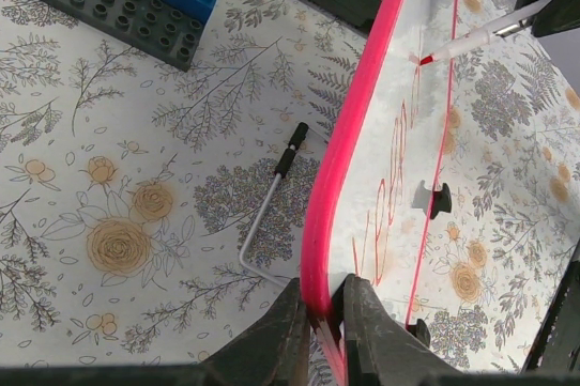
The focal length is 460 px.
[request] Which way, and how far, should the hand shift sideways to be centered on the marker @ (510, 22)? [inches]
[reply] 3.4 inches to the right.
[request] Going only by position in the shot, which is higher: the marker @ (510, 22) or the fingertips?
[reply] The marker @ (510, 22).
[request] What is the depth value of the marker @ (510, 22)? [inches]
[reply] 8.8 inches.
